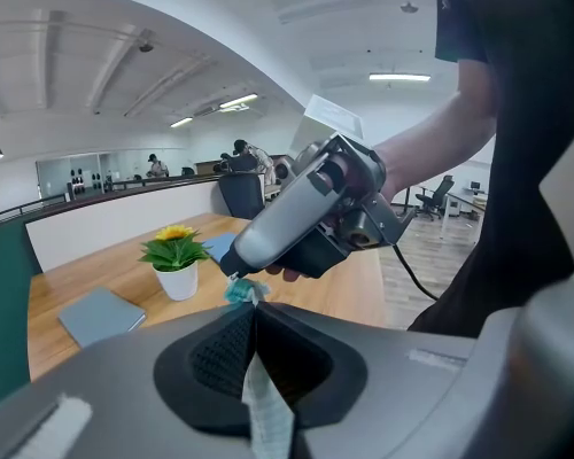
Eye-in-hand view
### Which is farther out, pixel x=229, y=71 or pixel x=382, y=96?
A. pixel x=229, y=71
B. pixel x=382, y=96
B.

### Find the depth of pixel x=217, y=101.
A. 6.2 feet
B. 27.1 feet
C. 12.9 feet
C.

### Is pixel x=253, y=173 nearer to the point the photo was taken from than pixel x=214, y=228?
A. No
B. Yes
A.

